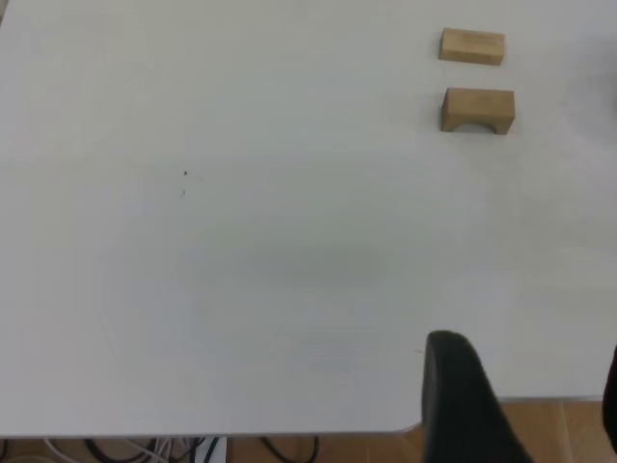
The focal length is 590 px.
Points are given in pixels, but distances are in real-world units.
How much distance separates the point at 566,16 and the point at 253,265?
1.333ft

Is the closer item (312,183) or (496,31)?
(312,183)

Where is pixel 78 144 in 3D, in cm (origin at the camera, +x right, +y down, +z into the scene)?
(-22.0, -8.8, 55.4)

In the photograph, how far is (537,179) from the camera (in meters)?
0.522

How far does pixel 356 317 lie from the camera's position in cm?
47.3

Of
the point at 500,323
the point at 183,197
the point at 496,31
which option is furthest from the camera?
the point at 496,31

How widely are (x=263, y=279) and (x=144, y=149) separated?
0.571 feet

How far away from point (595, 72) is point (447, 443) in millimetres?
576

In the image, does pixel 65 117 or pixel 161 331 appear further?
pixel 65 117

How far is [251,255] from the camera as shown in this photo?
0.500 meters

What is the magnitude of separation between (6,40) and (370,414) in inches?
20.51

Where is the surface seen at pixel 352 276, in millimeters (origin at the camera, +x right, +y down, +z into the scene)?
(31, 32, 489)

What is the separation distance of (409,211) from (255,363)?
0.183 meters

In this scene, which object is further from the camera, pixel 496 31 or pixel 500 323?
pixel 496 31

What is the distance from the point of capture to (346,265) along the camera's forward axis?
0.493 m

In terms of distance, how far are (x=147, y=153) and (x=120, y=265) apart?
0.112 m

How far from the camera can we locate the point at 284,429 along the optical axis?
438mm

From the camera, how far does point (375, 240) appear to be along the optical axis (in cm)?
50.2

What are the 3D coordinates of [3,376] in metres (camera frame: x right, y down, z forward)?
(-0.242, 0.108, 0.463)

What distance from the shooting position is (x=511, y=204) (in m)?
0.512

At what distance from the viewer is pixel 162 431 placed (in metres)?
0.441

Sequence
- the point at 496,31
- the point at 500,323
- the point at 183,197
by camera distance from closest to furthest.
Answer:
the point at 500,323 → the point at 183,197 → the point at 496,31

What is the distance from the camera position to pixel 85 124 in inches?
22.19
